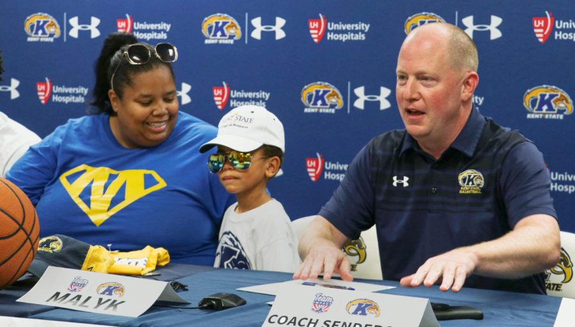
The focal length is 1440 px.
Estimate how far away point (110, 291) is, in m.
2.748
